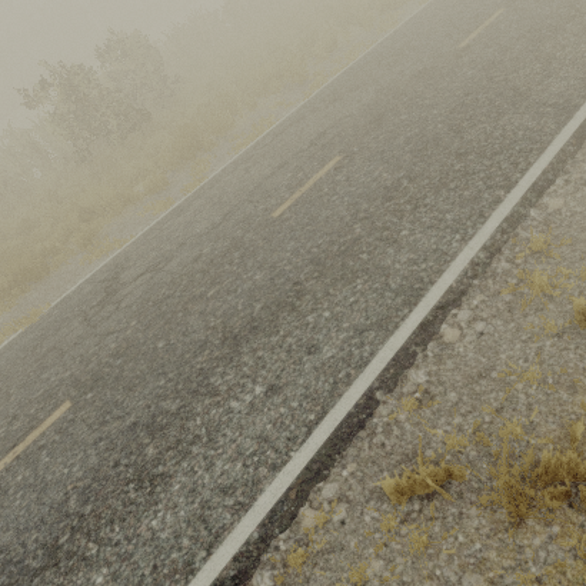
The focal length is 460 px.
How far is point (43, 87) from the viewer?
617 inches

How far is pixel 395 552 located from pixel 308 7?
73.1ft

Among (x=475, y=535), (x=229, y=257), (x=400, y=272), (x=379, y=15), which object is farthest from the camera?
(x=379, y=15)

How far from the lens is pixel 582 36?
796 centimetres

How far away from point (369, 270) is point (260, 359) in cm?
175

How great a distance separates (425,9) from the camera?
13.6 m

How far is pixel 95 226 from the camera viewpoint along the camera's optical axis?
12.1 meters

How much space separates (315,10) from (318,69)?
22.9 feet

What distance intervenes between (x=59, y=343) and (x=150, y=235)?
9.65ft

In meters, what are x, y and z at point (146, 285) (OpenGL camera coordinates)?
(-2.39, 0.07, -8.18)

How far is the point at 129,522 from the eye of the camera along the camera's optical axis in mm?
4540

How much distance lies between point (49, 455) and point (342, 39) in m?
15.1

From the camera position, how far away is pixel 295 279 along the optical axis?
20.7 feet

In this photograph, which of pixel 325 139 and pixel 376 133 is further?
pixel 325 139

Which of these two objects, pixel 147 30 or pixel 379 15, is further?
pixel 147 30

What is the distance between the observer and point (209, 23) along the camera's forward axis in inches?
991

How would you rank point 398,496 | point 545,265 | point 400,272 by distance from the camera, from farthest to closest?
point 400,272 > point 545,265 > point 398,496

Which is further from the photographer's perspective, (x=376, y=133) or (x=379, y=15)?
(x=379, y=15)

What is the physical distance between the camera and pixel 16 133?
19.8 meters

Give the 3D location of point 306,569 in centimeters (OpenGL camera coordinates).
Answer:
(11, -229, -356)

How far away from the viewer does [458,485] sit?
3470mm
